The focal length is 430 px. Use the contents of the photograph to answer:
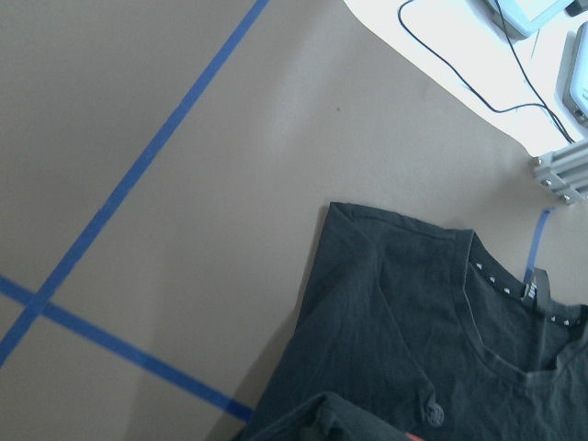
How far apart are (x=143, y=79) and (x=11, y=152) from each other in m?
0.117

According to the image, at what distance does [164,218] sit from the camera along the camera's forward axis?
33.7cm

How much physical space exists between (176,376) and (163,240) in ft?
0.333

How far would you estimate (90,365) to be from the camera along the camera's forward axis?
0.960ft

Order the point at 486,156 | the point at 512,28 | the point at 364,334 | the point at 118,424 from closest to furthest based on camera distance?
1. the point at 118,424
2. the point at 364,334
3. the point at 486,156
4. the point at 512,28

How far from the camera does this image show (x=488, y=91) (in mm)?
694

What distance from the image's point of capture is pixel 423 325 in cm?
40.2

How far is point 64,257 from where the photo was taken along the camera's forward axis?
0.304m

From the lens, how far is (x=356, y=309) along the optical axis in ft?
1.233

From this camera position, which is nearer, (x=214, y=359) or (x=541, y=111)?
(x=214, y=359)

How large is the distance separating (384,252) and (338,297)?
0.070m

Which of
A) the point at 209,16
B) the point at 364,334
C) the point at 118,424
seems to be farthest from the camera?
the point at 209,16

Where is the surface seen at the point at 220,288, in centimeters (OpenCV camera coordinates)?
(-5.9, 5.1, 33.8)

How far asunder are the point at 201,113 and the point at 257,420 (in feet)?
0.831

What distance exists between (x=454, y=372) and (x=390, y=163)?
212 millimetres

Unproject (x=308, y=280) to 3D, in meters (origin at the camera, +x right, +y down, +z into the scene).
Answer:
(0.012, 0.049, 0.365)

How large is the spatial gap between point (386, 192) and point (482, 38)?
46.6 centimetres

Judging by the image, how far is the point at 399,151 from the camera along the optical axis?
0.449 m

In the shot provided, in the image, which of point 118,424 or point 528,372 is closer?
point 118,424

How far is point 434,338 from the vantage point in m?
0.404

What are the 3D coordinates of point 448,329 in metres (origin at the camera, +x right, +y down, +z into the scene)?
(0.149, 0.103, 0.413)

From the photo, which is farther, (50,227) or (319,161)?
(319,161)

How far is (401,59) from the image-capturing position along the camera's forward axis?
484mm
